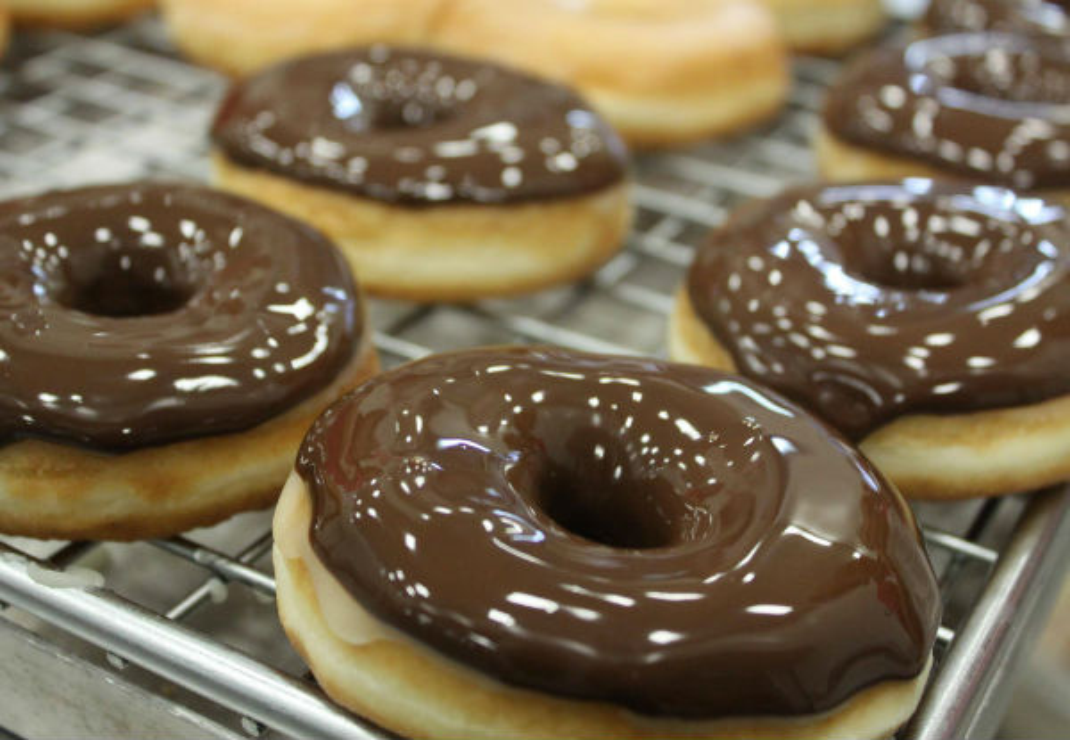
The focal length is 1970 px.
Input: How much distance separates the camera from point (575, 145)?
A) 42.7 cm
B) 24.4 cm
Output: A
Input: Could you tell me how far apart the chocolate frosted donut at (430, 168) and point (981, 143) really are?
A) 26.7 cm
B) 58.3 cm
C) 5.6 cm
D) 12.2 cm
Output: D
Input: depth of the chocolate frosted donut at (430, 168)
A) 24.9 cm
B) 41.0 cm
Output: B
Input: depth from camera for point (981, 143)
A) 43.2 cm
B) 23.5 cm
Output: A
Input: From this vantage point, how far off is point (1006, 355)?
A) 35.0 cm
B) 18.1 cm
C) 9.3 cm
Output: A
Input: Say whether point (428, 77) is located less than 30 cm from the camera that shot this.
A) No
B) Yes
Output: A
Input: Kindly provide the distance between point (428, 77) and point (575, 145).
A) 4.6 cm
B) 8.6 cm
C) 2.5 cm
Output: A
